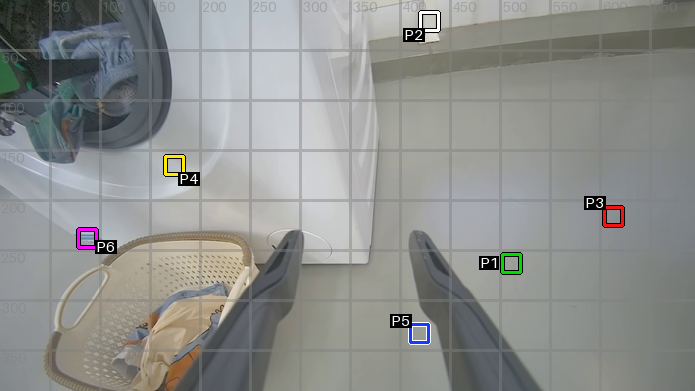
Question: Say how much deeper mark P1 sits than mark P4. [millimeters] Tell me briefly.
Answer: The gap is 86 mm.

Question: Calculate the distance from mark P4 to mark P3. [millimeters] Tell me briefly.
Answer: It's about 713 mm.

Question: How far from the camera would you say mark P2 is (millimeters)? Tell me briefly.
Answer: 878 mm.

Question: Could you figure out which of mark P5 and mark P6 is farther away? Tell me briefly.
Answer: That's mark P6.

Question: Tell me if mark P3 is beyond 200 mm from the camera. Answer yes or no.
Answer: Yes

